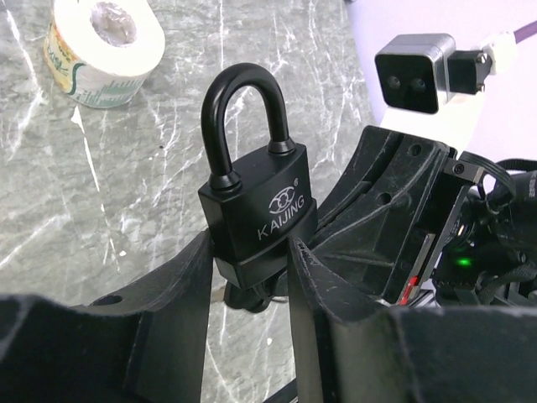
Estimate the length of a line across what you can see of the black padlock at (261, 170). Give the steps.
True size ≈ 4.8 cm
Opposite edges: (202, 186), (307, 159)
Size in pixels = √((307 - 202)² + (186 - 159)²) = 108 px
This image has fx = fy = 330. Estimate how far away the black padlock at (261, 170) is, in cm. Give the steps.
Depth = focal length · true size / size in pixels = 330 · 4.8 / 108 = 14.7 cm
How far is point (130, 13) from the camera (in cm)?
32.7
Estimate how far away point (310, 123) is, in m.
0.608
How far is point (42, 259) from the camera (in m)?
0.330
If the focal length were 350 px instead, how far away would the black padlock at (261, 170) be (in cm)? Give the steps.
Depth = focal length · true size / size in pixels = 350 · 4.8 / 108 = 15.6 cm
